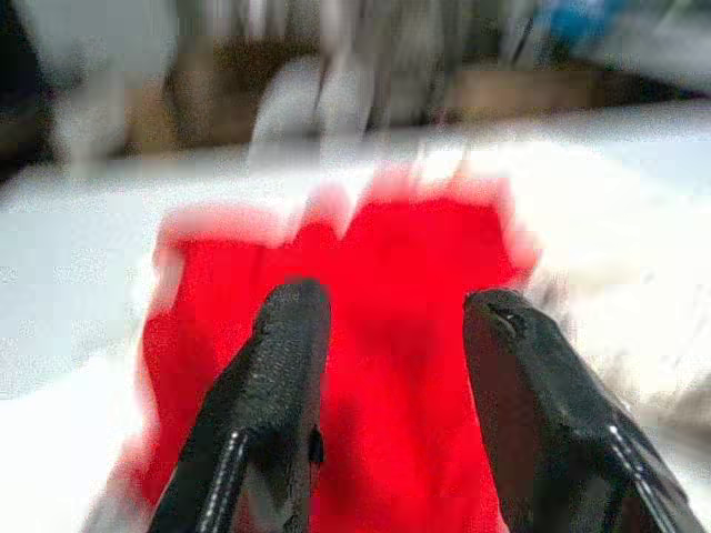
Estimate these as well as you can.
### What's the depth of the spot at x=572, y=271 in this frame, in millimetres?
315 mm.

### Depth to the spot at x=571, y=320, please. [millimetres]
290 mm.

### Give me the direct distance from the spot at x=663, y=435 to the spot at x=470, y=305. [millimetres]
206 mm.

### Checking: how far is the spot at x=477, y=375 from my camera right now, in millimetres?
92 mm.

### What is the direct line distance between the spot at x=530, y=378 and the spot at x=497, y=321, in millimetres?
16 mm.

